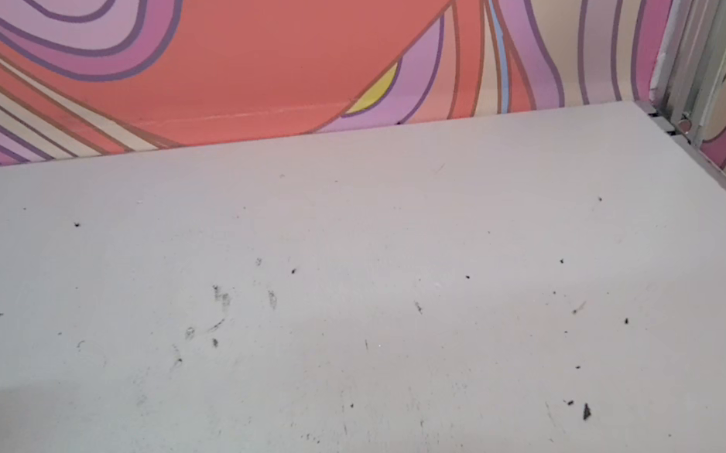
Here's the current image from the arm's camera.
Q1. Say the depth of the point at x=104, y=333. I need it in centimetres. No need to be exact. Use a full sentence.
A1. The point at x=104, y=333 has a depth from the camera of 27cm.

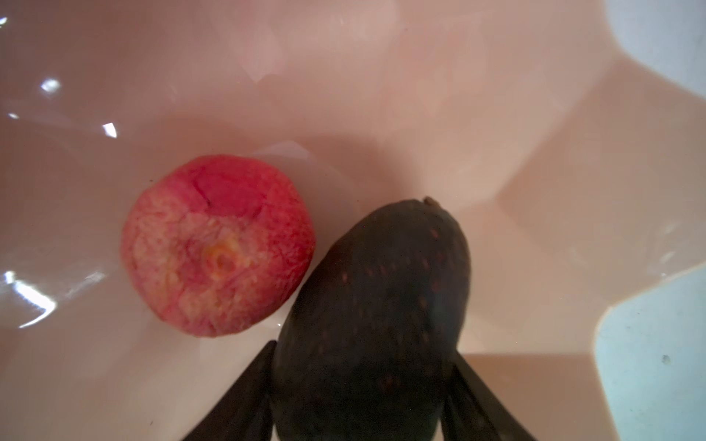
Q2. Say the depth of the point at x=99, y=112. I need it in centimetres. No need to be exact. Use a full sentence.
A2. The point at x=99, y=112 has a depth from the camera of 8cm.

